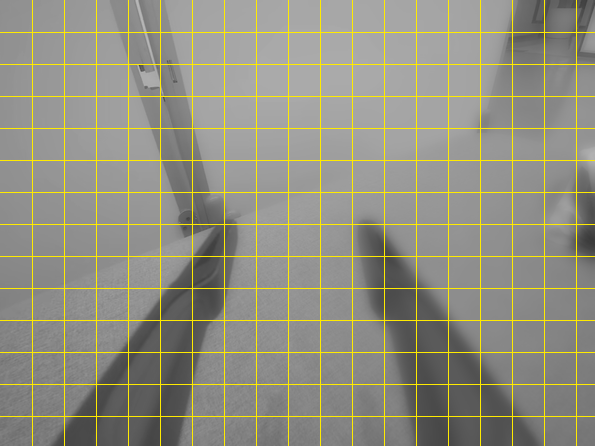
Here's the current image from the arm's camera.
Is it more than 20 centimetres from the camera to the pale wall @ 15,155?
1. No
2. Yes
2.
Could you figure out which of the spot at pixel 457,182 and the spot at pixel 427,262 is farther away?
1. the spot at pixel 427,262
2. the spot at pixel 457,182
2.
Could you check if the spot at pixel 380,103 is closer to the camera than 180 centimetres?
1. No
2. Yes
2.
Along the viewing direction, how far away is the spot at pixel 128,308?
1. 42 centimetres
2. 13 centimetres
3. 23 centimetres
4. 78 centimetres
3.
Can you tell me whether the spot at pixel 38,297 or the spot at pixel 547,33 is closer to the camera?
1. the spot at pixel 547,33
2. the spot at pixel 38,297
2.
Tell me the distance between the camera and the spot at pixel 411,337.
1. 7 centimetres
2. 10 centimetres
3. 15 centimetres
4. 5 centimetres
1.
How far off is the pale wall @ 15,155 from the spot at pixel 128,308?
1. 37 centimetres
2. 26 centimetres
1.
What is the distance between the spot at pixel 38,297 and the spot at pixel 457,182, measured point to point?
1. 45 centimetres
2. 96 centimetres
1.
